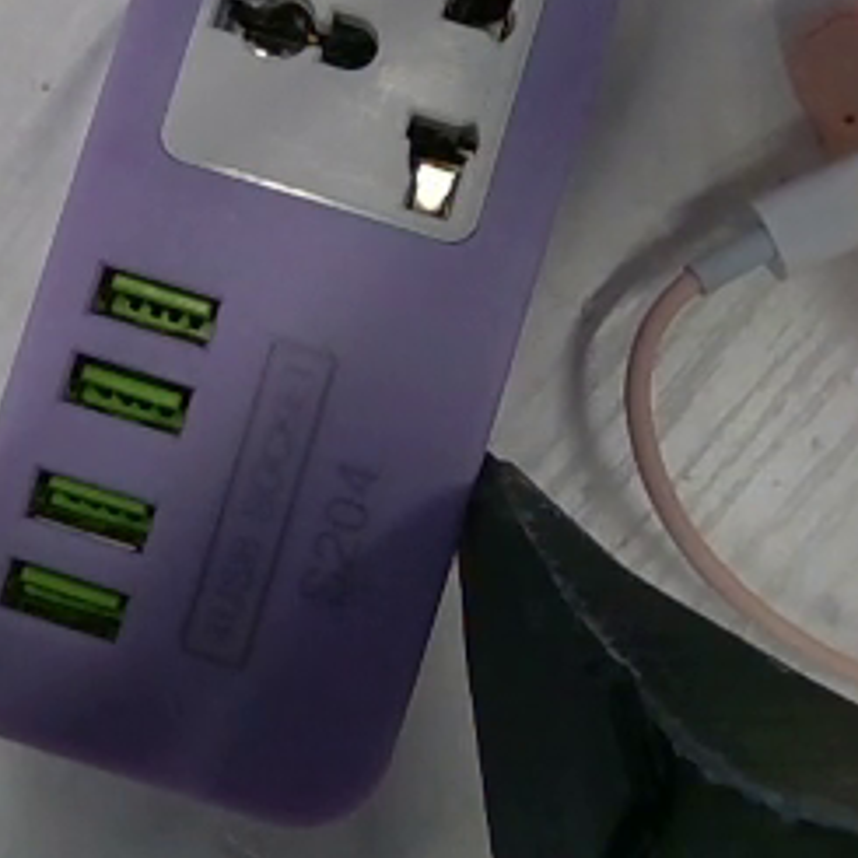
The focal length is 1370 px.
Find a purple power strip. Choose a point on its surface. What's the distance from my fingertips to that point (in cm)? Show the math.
Where the fingertips would meet: pixel (213, 489), depth ≈ 14.8 cm
Purple power strip: pixel (246, 681), depth ≈ 13.5 cm
Ahead = object depth − fingertip depth = 13.5 − 14.8 = -1.3 cm
Right of the fingertips ≈ 0.4 cm
Down from the fingertips ≈ 1.7 cm
Distance = √(ahead² + right² + down²) = √((-1.3)² + 0.4² + 1.7²) = 2.2 cm
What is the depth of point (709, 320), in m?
0.169
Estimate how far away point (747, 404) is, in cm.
16.8
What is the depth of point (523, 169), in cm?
13.8
